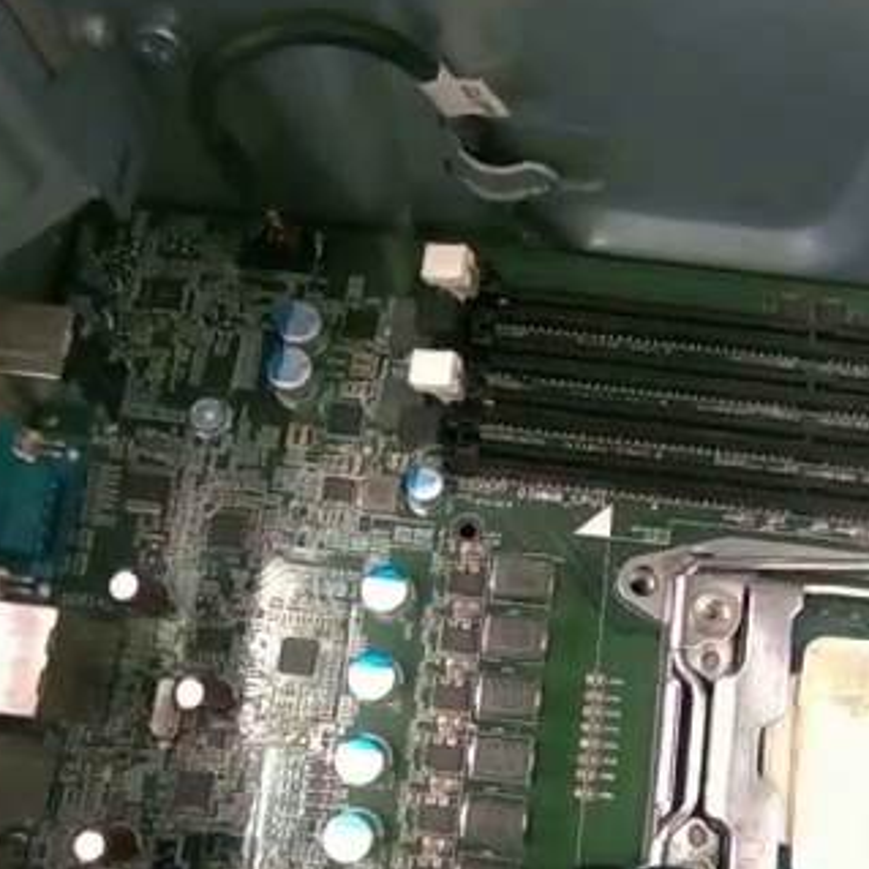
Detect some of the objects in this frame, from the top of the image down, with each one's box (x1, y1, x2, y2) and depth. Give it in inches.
- black cable: [188, 11, 441, 207]; 5.9 in
- cylindrical capacitor: [272, 300, 324, 349]; 7.7 in
- cylindrical capacitor: [264, 346, 319, 409]; 7.6 in
- cylindrical capacitor: [188, 398, 232, 441]; 7.7 in
- cylindrical capacitor: [403, 466, 447, 515]; 7.5 in
- cylindrical capacitor: [360, 561, 414, 618]; 7.3 in
- cylindrical capacitor: [106, 567, 172, 616]; 7.0 in
- cylindrical capacitor: [343, 651, 403, 703]; 7.1 in
- cylindrical capacitor: [172, 670, 237, 711]; 7.0 in
- cylindrical capacitor: [332, 733, 392, 787]; 7.0 in
- cylindrical capacitor: [319, 806, 381, 866]; 6.9 in
- cylindrical capacitor: [71, 825, 139, 866]; 6.7 in

